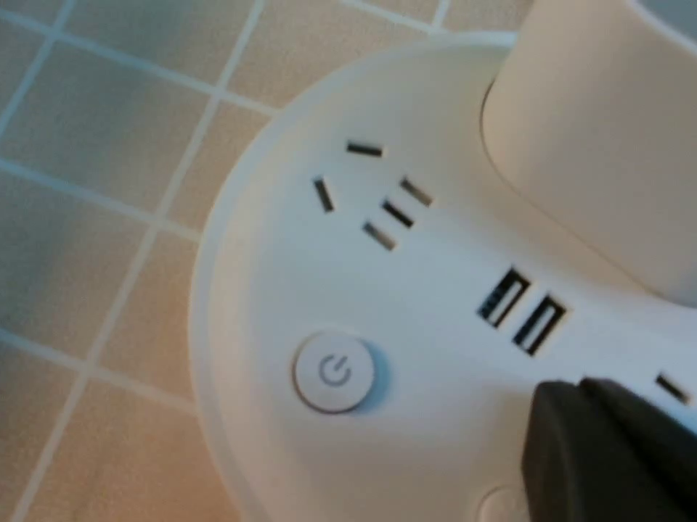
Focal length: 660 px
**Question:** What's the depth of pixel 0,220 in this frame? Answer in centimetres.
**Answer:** 16.4 cm

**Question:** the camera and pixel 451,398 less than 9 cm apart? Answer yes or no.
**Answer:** no

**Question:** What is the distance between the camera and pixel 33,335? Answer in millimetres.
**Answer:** 158 mm

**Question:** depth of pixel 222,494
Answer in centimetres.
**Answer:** 15.2 cm

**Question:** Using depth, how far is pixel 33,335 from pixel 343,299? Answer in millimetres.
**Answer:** 81 mm

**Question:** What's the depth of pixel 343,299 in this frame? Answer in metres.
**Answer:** 0.130 m

